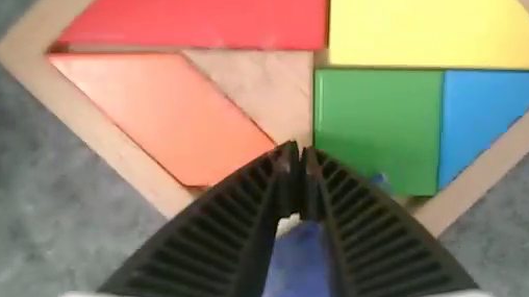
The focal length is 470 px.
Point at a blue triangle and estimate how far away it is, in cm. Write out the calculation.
Location: (484, 102)
Edge pixels: (446, 72), (503, 133)
Size in the image = sqrt((503 - 446)^2 + (133 - 72)^2) = 83 px
Physical size ≈ 2.5 cm
Depth = focal length * physical size / size in the image = 470 * 2.5 / 83 = 14.2 cm
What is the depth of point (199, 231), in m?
0.09
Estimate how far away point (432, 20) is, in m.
0.13
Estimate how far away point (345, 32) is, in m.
0.12
